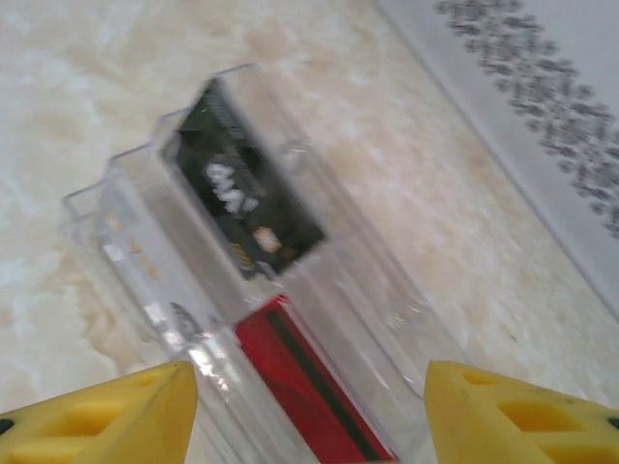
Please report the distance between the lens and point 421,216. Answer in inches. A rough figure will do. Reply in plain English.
About 14 in from the camera.
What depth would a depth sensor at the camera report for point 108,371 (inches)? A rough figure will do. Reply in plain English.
I'd estimate 8 in.
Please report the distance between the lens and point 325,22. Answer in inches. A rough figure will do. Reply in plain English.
Estimated at 16 in.
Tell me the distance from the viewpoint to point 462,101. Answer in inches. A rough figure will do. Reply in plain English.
Its depth is about 18 in.
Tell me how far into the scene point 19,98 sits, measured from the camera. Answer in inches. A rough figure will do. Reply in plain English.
The depth is 9 in.
